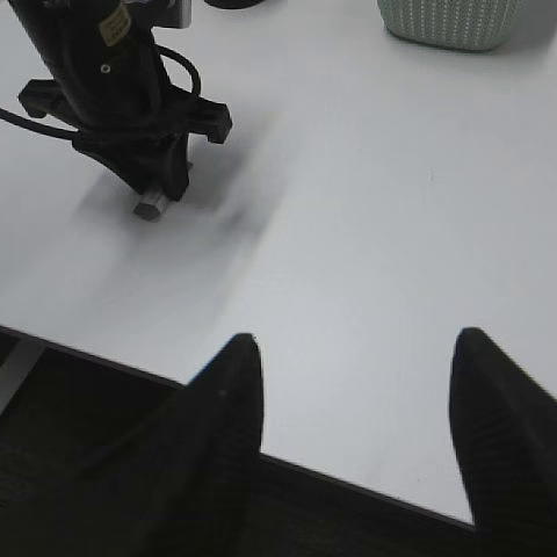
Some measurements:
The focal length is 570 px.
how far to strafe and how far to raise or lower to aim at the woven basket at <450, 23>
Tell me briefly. That's 8.8 centimeters to the right and 5.2 centimeters up.
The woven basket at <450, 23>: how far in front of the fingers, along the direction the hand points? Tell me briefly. Roughly 43.4 centimeters.
